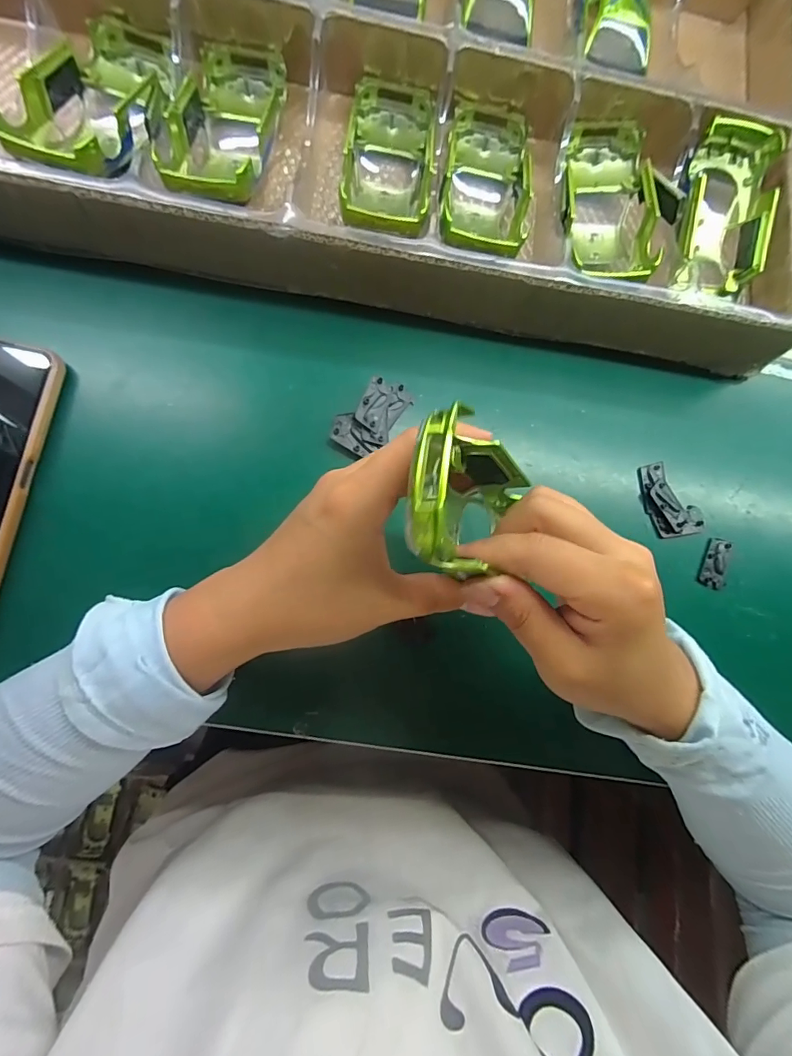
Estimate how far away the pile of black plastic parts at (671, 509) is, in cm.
30.7
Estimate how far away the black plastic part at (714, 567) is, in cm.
30.6
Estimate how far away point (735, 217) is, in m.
0.293
